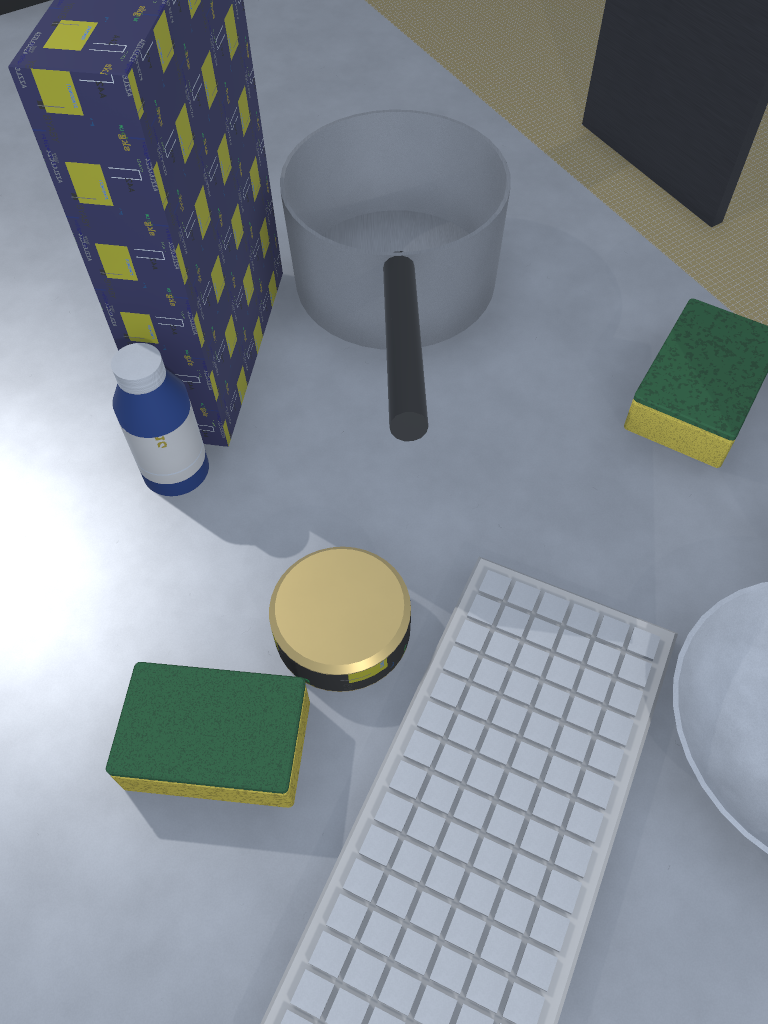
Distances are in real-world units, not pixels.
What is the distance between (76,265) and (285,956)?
22.12 inches

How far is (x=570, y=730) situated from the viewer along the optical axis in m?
0.490

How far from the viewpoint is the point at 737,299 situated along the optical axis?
166.9cm

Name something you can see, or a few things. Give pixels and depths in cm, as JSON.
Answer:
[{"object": "sponge", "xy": [702, 383], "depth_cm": 60.0}, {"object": "pot", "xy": [393, 208], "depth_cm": 75.6}]

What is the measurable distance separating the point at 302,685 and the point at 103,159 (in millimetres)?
294

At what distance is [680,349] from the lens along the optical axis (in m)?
0.618

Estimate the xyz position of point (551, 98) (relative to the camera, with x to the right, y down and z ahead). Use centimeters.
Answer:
(39.4, -97.4, 203.8)

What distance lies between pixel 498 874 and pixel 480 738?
7.3 centimetres

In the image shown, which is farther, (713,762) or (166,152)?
(713,762)

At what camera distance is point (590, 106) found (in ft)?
6.312

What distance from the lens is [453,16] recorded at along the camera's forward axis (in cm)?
224.2

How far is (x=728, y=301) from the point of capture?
1666 millimetres

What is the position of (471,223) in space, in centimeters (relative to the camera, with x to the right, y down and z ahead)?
(7.4, -24.3, 72.9)

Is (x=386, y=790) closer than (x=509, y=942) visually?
No

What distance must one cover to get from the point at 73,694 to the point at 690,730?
1.186 ft

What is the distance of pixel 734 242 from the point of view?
1757 millimetres

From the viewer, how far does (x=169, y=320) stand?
1.711 feet

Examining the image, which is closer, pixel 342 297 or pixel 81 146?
pixel 81 146
